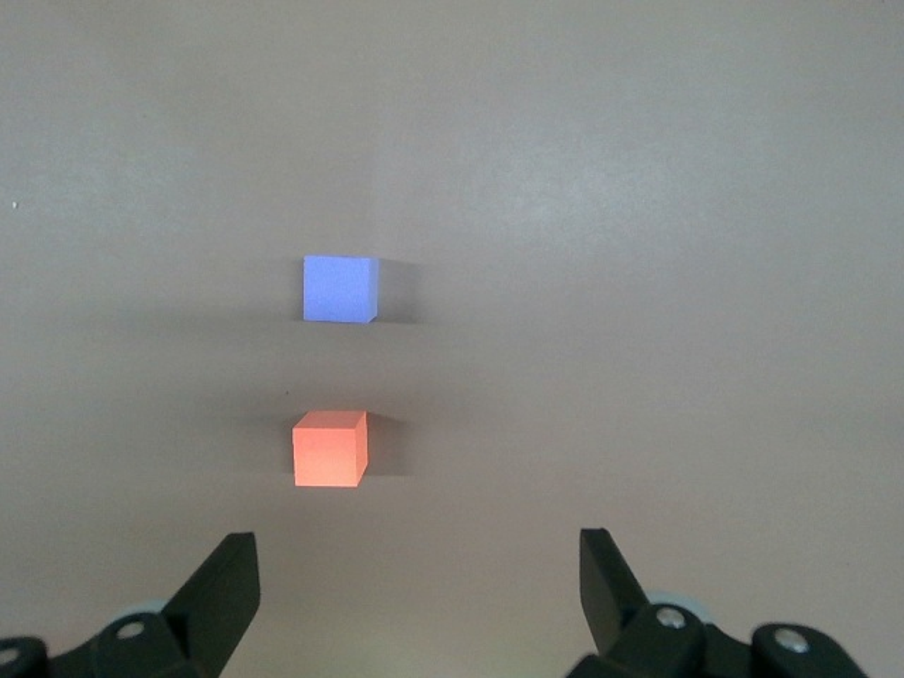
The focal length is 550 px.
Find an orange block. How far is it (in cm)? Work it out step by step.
Position in the image: (331, 449)
Edges: (330, 410), (330, 486)
Apparent span = 486 - 410 = 76 px
Real span: about 7.8 cm
Depth = focal length * real span / apparent span = 550 * 7.8 / 76 = 56.4 cm
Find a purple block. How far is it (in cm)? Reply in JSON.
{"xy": [341, 288], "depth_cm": 50.2}
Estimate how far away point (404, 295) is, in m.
0.56
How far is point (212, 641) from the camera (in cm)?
12.3
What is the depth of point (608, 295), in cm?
55.6
